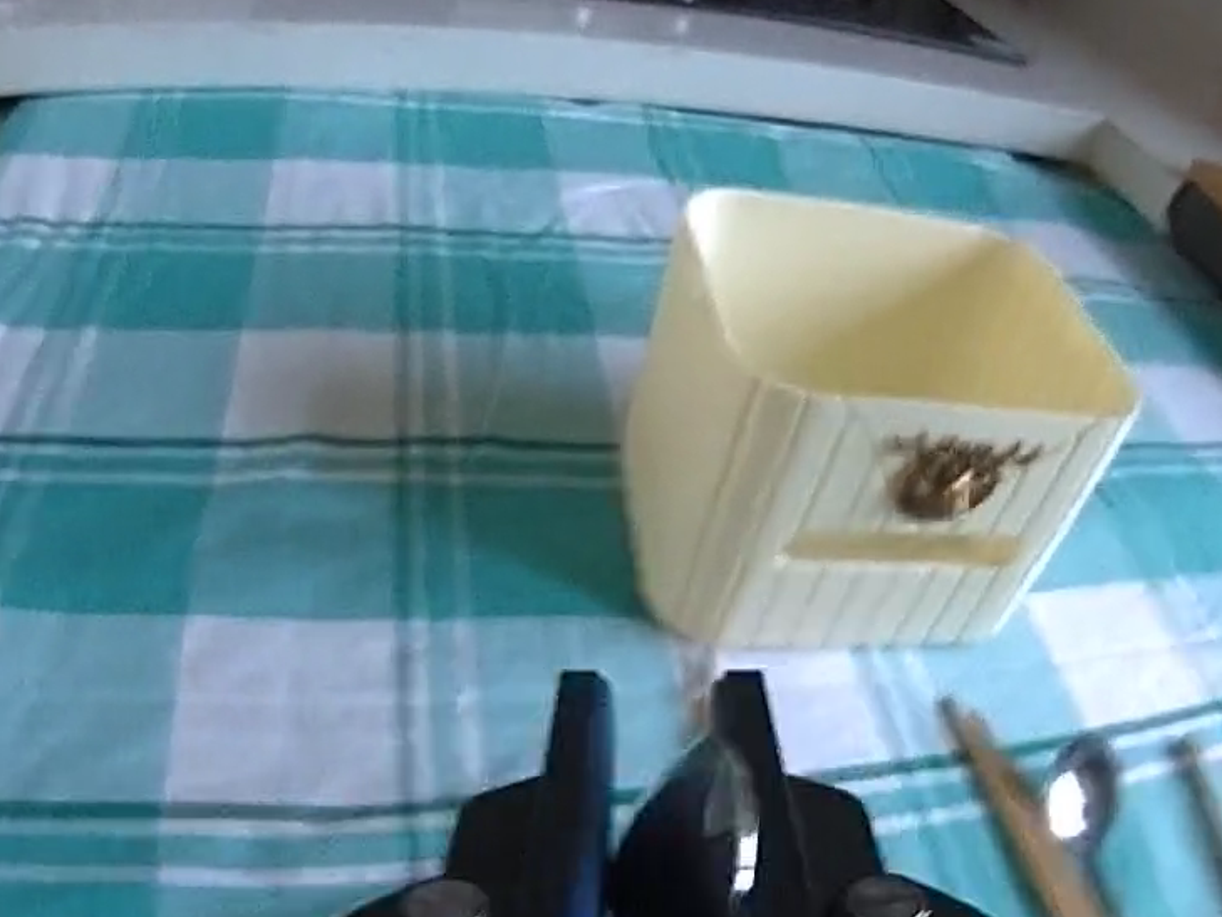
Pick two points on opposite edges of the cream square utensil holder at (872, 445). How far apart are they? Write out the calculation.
Actual span ≈ 18.4 cm
Opposite edges: (843, 649), (915, 211)
Span in pixels = sqrt((915 - 843)^2 + (649 - 211)^2) = 444 px
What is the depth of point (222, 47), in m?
0.623
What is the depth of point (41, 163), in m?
0.546
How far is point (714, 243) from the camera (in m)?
0.404
